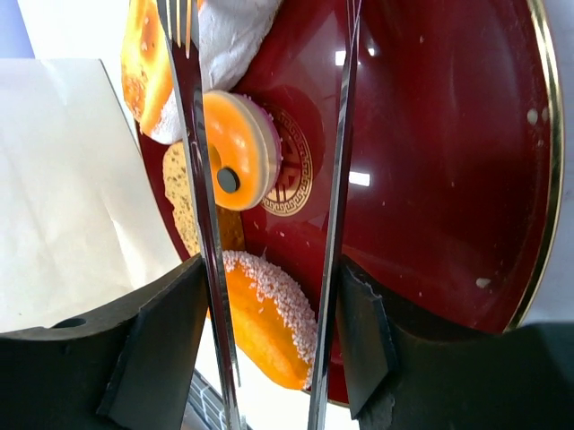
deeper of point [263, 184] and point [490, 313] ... Point [263, 184]
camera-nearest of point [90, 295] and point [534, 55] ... Point [534, 55]
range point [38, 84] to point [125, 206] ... 5.5 inches
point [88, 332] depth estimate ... 2.5 inches
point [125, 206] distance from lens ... 14.1 inches
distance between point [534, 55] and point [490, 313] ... 3.8 inches
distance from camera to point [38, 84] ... 13.2 inches
